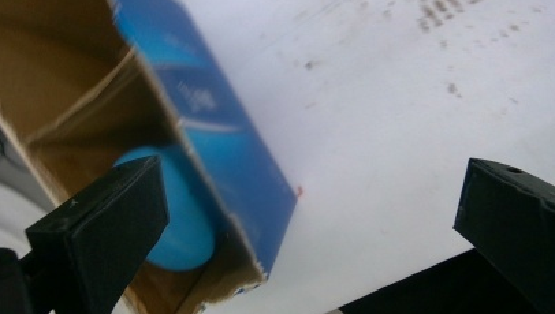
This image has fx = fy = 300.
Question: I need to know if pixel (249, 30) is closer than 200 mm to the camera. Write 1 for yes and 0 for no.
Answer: 0

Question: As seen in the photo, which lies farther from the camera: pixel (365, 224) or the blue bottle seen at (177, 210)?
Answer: Pixel (365, 224)

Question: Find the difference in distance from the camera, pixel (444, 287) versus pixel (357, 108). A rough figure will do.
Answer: 136 mm

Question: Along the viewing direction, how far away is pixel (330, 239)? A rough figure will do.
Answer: 336 mm

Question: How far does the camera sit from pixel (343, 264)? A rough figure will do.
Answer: 339 mm

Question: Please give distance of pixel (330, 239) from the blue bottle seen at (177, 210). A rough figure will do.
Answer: 212 mm

